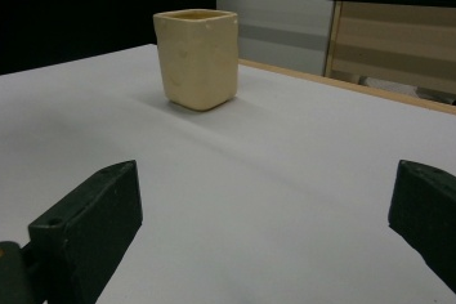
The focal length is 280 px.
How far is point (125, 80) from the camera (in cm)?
46.6
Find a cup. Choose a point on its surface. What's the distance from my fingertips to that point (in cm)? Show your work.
Where the fingertips would meet: at (262, 170), depth ≈ 11.2 cm
Cup: at (197, 58), depth ≈ 31.6 cm
Ahead = object depth − fingertip depth = 31.6 − 11.2 = 20.4 cm
Right of the fingertips ≈ -5.7 cm
Down from the fingertips ≈ -11.5 cm
Total distance = √(ahead² + right² + down²) = √(20.4² + (-5.7)² + (-11.5)²) = 24.1 cm
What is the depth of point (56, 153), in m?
0.281
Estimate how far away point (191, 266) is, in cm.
17.4
